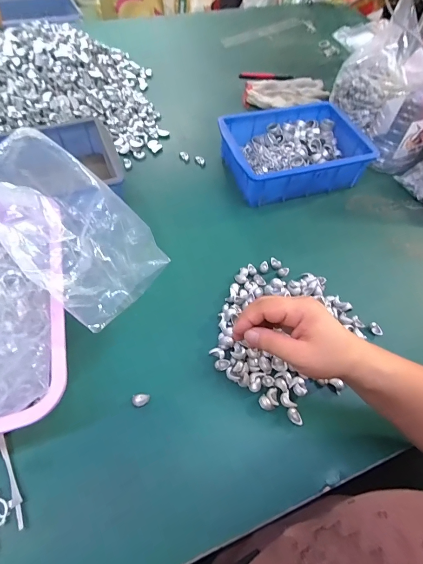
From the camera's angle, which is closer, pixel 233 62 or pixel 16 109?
pixel 16 109

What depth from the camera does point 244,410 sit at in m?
0.377

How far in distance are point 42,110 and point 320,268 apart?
0.580 metres

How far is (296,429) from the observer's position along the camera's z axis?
14.32 inches

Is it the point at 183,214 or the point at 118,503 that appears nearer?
the point at 118,503

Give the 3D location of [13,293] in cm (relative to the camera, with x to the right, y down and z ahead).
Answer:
(-24.5, 1.4, 39.6)

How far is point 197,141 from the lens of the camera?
25.34 inches

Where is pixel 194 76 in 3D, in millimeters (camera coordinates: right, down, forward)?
(-41, -491, 767)

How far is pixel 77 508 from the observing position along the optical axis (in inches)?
12.66

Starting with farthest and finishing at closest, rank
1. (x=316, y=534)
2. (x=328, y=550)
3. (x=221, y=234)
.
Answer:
(x=221, y=234), (x=316, y=534), (x=328, y=550)

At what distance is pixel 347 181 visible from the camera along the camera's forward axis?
0.583 meters

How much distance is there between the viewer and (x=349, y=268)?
49.5 cm

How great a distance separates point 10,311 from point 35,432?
5.55 inches

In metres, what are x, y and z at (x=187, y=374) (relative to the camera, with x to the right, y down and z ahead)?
(-0.030, 0.114, 0.395)

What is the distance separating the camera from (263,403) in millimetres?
373

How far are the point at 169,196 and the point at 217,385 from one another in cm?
33.4

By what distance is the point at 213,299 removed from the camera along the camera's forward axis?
1.541 feet

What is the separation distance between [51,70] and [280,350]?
2.217 ft

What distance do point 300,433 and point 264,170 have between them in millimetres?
425

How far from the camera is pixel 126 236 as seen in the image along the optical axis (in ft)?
1.505

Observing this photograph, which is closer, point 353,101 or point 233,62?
point 353,101

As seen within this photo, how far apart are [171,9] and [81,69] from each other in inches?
67.65

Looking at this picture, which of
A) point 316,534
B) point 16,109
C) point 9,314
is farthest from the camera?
point 16,109
